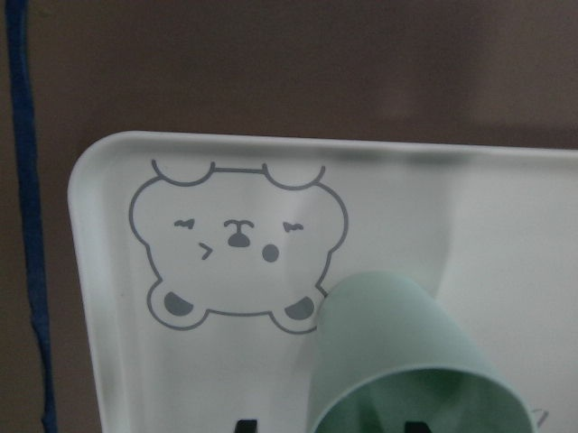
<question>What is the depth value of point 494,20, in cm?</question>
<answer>Measured from the camera, point 494,20 is 16.8 centimeters away.</answer>
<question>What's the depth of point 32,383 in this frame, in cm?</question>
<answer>Looking through the camera, point 32,383 is about 23.2 centimeters away.</answer>
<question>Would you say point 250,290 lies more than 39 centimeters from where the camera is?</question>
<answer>no</answer>
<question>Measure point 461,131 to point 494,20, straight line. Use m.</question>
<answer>The distance from point 461,131 to point 494,20 is 0.045 meters.</answer>
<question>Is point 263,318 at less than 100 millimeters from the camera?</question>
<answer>no</answer>
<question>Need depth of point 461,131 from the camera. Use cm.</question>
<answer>From the lens, point 461,131 is about 18.3 centimeters away.</answer>
